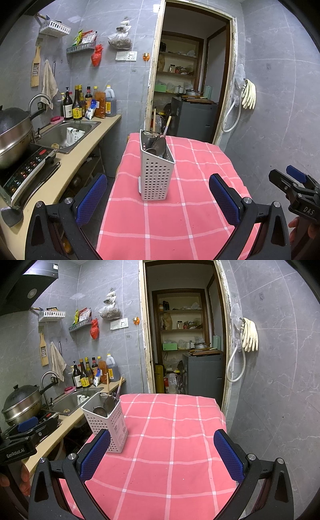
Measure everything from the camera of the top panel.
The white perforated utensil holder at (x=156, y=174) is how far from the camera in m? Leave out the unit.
0.271
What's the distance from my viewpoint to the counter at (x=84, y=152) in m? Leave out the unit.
0.463
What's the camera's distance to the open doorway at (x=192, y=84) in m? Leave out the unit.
2.075
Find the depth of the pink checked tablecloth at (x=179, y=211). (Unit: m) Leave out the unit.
0.290
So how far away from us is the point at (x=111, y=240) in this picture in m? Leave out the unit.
0.182
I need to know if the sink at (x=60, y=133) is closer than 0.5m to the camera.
no
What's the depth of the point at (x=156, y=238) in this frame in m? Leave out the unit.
0.211
